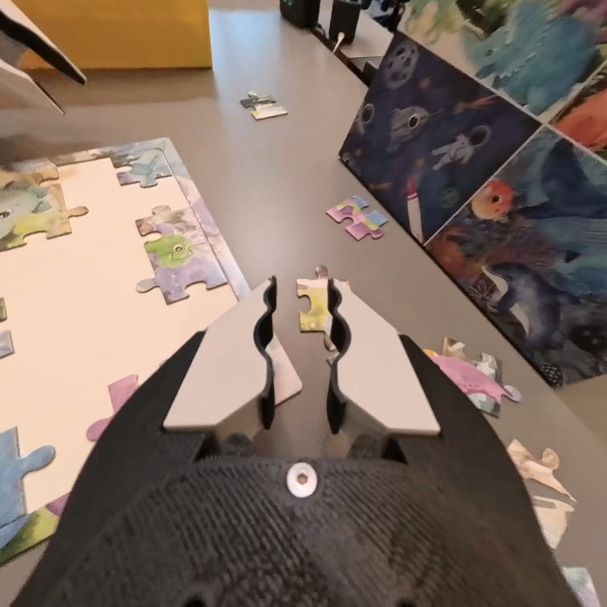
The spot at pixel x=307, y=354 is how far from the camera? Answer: Estimated at 18.5cm.
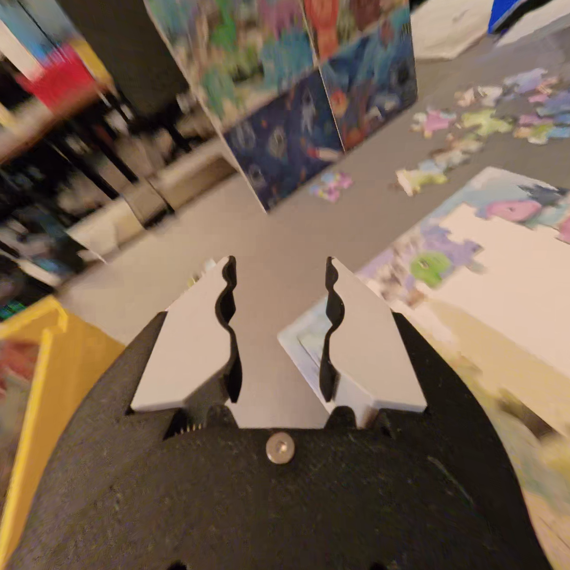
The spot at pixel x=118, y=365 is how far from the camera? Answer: Estimated at 7.2cm.
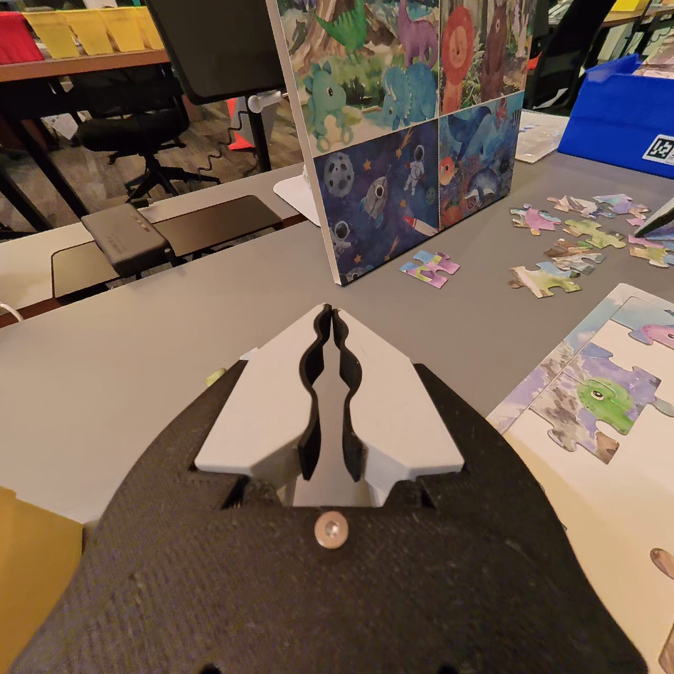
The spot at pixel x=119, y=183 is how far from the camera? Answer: Estimated at 215.4cm.
